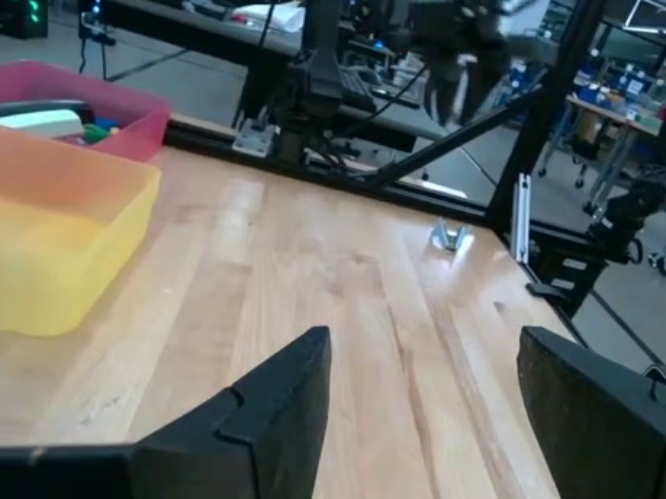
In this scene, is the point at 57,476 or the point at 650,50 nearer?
the point at 57,476

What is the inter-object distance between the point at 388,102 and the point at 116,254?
34.60 inches

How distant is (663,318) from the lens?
2.865 metres

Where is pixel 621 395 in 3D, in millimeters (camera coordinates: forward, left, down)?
(65, -43, 22)

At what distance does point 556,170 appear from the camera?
4819mm

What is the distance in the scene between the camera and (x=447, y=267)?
1.950 feet

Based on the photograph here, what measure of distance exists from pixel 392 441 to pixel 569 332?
315 mm

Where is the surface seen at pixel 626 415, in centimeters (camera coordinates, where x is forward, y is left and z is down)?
(6.1, -4.1, 2.3)

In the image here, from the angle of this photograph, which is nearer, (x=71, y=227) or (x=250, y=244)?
(x=71, y=227)

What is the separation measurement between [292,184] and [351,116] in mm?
359

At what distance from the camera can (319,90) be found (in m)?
0.674

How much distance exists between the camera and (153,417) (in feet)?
0.955

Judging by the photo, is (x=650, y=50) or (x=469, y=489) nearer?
(x=469, y=489)

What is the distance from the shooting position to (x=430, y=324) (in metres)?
0.463

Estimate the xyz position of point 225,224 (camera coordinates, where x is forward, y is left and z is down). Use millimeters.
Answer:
(536, 118, -28)

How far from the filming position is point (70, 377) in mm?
303

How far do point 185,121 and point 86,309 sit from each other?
1.600 ft

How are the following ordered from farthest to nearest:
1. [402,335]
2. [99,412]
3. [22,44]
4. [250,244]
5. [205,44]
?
[22,44] > [205,44] > [250,244] > [402,335] > [99,412]

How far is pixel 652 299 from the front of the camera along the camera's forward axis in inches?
122.99

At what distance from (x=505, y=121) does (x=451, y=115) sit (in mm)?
250

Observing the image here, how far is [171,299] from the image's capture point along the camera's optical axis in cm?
39.7

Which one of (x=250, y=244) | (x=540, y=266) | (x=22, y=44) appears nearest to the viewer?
(x=250, y=244)

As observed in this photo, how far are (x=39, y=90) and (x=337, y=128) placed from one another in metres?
0.539
